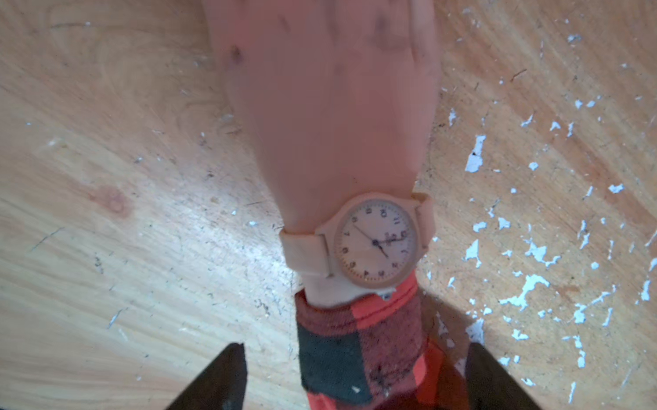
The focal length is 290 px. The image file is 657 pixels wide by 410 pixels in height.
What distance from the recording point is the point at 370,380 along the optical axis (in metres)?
0.118

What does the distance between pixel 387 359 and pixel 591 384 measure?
8.48 inches

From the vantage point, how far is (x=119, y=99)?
0.125 meters

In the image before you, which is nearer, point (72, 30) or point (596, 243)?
point (72, 30)

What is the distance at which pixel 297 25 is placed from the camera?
91 millimetres

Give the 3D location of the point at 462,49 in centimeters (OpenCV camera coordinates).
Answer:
(6.5, -7.0, 13.4)

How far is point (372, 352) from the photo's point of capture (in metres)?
0.116

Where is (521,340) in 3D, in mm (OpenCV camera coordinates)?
(131, 86, 193)

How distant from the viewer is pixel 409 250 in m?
0.101

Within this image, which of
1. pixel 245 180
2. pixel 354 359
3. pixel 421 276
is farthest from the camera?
pixel 421 276

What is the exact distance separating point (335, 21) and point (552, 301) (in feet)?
0.685

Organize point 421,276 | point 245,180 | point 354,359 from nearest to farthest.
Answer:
1. point 354,359
2. point 245,180
3. point 421,276

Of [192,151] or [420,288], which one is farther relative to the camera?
[420,288]

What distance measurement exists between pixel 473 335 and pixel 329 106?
16.9cm

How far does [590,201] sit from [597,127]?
4.3cm

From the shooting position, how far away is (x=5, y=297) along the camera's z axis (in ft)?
0.472

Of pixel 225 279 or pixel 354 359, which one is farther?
pixel 225 279

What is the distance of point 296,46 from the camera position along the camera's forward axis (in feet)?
0.303

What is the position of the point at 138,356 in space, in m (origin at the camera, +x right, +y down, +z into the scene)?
(-0.094, 0.071, 0.160)

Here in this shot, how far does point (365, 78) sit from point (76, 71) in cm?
11.3

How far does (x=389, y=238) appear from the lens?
0.100 metres

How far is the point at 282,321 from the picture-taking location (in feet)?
0.541

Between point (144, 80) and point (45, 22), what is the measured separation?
0.035 metres
